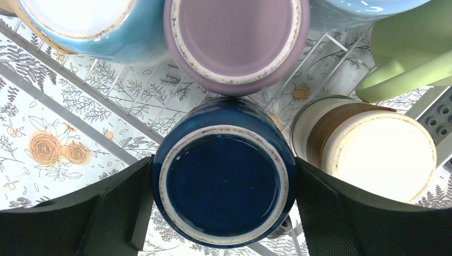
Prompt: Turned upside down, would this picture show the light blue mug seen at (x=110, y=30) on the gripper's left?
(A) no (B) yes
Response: (A)

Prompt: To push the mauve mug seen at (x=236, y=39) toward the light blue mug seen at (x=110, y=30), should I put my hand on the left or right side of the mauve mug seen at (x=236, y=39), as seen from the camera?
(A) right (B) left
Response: (A)

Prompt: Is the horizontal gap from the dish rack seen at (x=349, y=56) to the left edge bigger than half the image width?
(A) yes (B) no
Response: (A)

